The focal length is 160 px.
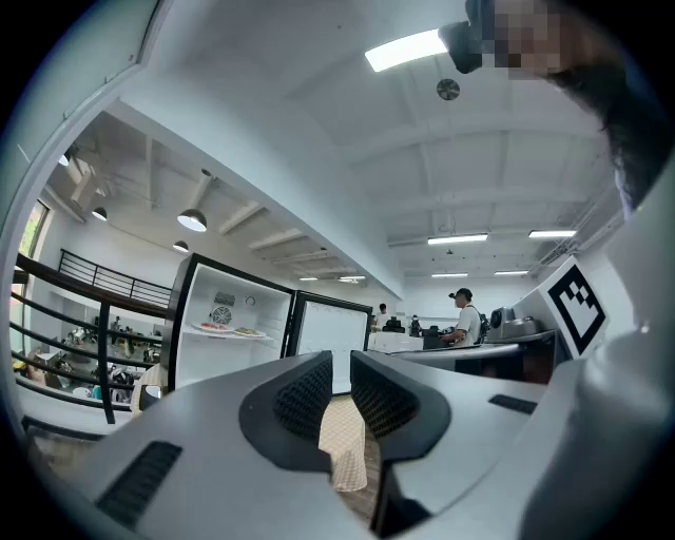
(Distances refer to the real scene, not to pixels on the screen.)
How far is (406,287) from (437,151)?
15.381ft

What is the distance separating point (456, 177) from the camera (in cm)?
222.0

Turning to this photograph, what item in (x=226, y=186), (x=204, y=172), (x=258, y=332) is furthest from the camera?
(x=226, y=186)

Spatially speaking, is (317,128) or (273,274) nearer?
(317,128)

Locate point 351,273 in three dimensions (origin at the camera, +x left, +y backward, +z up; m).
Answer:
(-0.428, -5.463, -0.088)

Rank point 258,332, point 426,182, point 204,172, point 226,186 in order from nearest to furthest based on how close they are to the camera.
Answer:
point 258,332 → point 204,172 → point 426,182 → point 226,186

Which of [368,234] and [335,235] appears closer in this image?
[335,235]

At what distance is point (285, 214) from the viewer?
5.564ft

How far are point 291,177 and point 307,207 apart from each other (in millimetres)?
398

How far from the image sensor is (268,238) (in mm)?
4711

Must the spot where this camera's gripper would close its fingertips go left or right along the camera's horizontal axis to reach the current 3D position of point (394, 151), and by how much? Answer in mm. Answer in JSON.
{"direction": "right", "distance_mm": 888}

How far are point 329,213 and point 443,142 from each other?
6.862 ft

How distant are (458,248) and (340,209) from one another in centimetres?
360.4

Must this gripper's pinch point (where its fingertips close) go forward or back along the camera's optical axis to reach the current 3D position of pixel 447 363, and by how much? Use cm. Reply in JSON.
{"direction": "back", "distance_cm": 2.2}

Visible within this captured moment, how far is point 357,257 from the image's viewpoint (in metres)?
2.876

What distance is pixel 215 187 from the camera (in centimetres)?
290.8

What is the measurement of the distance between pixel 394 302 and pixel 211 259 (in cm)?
576.0

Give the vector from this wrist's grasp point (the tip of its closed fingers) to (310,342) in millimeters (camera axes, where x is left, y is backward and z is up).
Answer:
(128, -520, -245)

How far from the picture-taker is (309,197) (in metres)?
1.900

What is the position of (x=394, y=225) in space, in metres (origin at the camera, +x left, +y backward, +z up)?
(-1.388, -3.777, 1.150)

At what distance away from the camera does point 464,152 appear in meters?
1.767

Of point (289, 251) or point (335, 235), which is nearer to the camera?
point (335, 235)

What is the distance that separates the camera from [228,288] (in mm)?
611

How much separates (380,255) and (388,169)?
1953mm

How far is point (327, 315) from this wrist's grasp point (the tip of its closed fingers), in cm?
60.8

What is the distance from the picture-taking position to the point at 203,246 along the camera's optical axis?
12.732 feet

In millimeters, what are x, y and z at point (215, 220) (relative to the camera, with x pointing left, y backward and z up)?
(3840, -4115, 1564)
